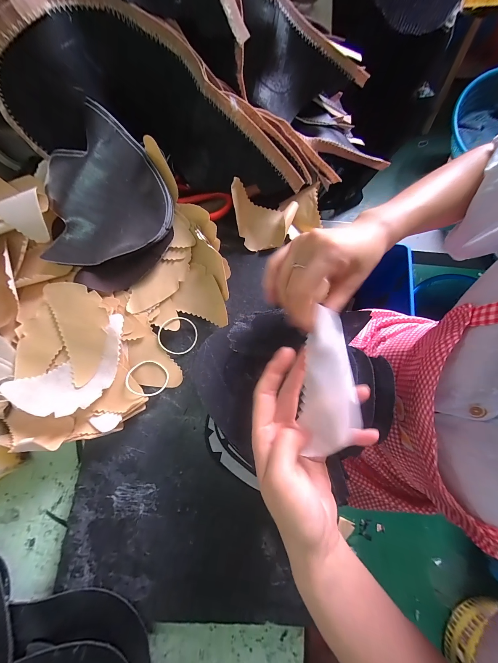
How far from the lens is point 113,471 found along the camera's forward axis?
0.29 metres

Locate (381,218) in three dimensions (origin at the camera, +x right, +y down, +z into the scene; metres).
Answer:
(0.137, -0.117, 0.247)

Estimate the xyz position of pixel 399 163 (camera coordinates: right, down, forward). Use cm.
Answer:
(89.9, -100.2, 143.4)

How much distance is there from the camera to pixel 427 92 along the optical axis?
79.8 cm

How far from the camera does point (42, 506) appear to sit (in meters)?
0.30

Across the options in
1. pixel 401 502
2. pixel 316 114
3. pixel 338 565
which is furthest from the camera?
pixel 316 114

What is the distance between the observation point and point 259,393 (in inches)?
8.42

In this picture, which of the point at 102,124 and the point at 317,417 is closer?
the point at 317,417

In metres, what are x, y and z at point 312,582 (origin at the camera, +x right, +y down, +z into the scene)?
(0.045, 0.178, 0.170)

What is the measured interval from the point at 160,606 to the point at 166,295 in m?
0.36

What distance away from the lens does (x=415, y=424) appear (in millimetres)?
256

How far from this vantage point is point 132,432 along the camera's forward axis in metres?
0.30

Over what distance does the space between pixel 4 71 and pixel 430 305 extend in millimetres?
1388

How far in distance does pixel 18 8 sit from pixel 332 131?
41.1cm

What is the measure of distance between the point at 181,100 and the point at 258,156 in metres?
0.12

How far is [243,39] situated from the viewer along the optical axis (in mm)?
274

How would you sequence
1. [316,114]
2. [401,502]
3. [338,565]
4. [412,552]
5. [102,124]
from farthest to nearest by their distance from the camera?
[412,552], [316,114], [401,502], [102,124], [338,565]

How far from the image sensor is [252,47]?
1.044 feet

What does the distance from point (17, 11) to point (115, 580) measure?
0.59 m

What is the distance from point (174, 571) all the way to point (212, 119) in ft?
1.81

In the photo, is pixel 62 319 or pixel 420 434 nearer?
pixel 420 434

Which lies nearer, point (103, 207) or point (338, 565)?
point (338, 565)

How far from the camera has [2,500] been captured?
0.30m
